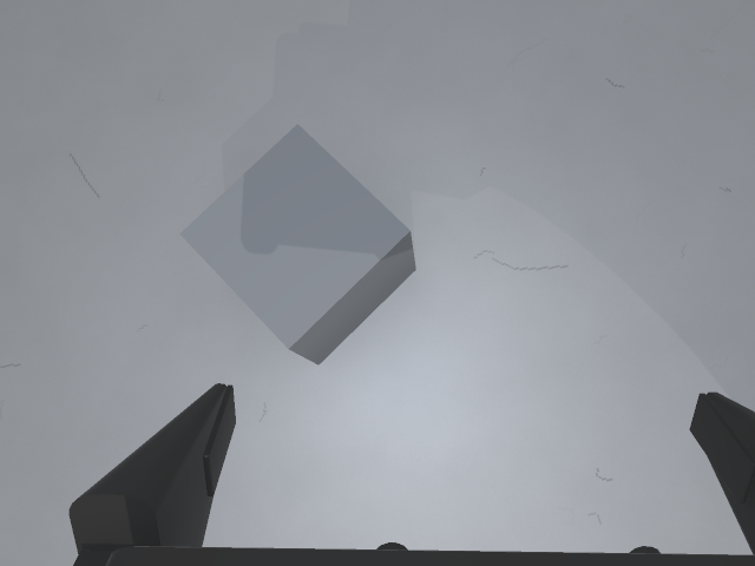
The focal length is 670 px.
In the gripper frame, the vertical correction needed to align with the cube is 0.003 meters up.
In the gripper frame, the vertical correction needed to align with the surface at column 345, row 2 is 0.069 meters up.
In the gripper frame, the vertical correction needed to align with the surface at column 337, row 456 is 0.082 meters down.
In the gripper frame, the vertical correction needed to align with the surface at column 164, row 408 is 0.072 meters down.
